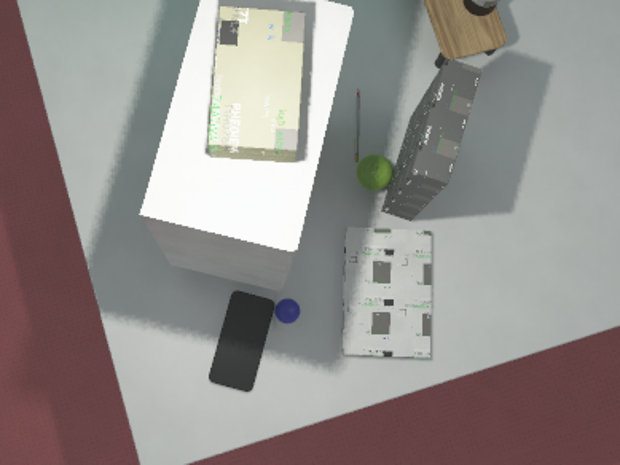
### Give me the difference in range between the phone located at (241,341) and the surface at (207,109), the first being farther. Answer in feet. Just the number.
1.3

### Give me the difference in range between the surface at (364,271) and the box located at (257,85), the first being farther. Answer in feet. Just the number.
1.6

### Give me the difference in range between the surface at (270,316) and the surface at (302,174), the first being farther. Answer in feet. Just the number.
1.4

### How far away from the viewer does the book located at (386,292) sit (feet)? Just the number.
5.1

### Could you estimate how far the surface at (558,209) is from the camera (feet)? Just the number.
5.3

### What's the depth to the surface at (243,453) (feet)? Just the number.
7.9

